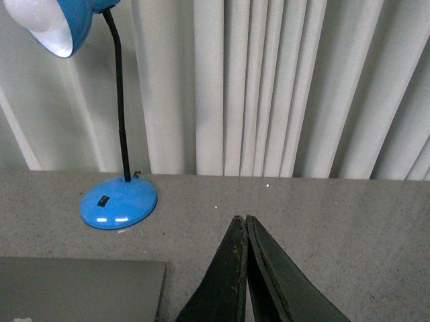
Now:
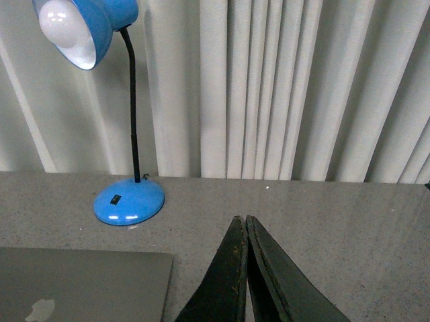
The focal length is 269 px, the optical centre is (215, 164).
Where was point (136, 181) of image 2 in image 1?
[126, 180]
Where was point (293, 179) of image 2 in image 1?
[294, 176]
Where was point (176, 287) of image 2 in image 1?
[168, 300]
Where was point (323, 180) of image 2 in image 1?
[326, 177]
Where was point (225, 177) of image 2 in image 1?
[222, 174]
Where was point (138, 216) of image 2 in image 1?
[128, 218]
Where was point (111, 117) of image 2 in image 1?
[98, 111]
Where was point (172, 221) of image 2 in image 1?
[165, 223]
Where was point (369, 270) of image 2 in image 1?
[379, 278]
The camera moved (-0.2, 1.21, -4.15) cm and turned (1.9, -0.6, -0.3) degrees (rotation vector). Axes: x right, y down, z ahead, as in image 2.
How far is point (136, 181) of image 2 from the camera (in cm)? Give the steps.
In image 1: (126, 180)
Lens distortion: small
Corrected for the turn = (126, 180) rotated by (-1.9, 0.6, 0.3) degrees = (129, 188)
Disparity in x = 129 - 136 = -7 px, too small to triangulate
Depth by eye ~ 56.4 cm
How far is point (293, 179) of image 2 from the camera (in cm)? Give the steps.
In image 1: (294, 176)
Lens distortion: small
Corrected for the turn = (294, 176) rotated by (-1.9, 0.6, 0.3) degrees = (297, 185)
Disparity in y = 185 - 179 = 6 px, too small to triangulate
Depth by eye ~ 65.8 cm
